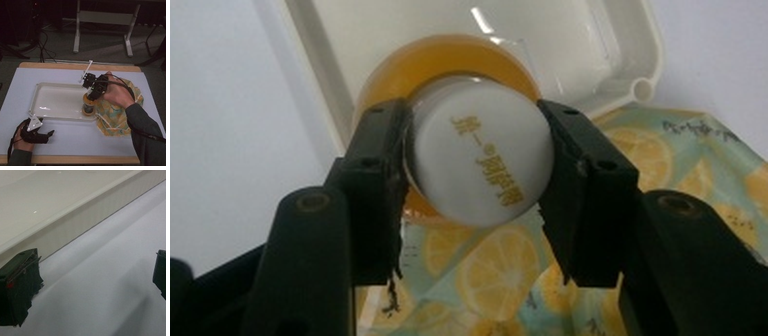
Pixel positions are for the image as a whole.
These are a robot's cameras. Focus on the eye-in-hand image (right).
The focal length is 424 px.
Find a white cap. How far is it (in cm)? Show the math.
Pixel: (481, 150)
Edges: (481, 78), (481, 226)
Apparent span = 226 − 78 = 148 px
Actual span ≈ 3.2 cm
Distance from the camera = focal length × actual span ÷ apparent span = 424 × 3.2 ÷ 148 = 9.2 cm
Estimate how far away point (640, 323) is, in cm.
6.8
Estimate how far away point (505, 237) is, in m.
0.203
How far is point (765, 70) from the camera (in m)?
0.314
